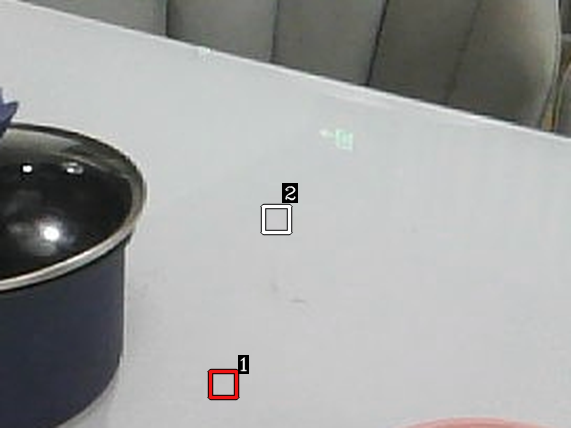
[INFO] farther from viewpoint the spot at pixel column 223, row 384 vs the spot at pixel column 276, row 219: spot at pixel column 276, row 219
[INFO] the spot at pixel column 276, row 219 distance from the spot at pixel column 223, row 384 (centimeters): 20.4
